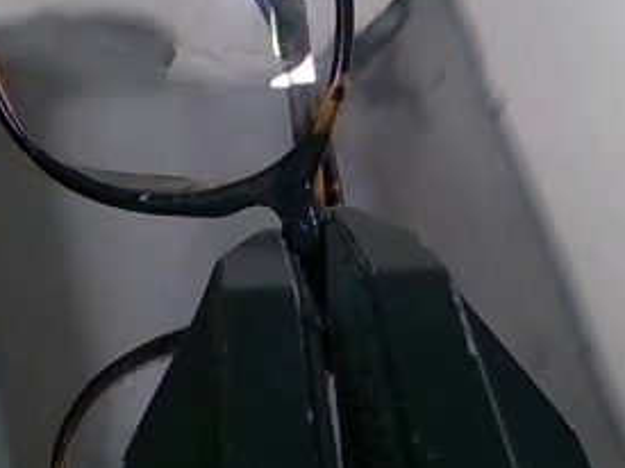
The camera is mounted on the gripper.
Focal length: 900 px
Q: How far from the camera would you say the point at x=405, y=353 is?
A: 2.7 in
Q: distance from camera to the point at x=442, y=412?
A: 2.6 in
Q: what depth is the point at x=617, y=246 at
A: 8.6 in
Q: Give me the range from the camera to the point at x=382, y=346.
A: 2.8 in
Q: Give the depth of the point at x=469, y=339 relative to the camera.
A: 2.9 in
Q: From the camera, how far is the point at x=469, y=326?
A: 3.0 in
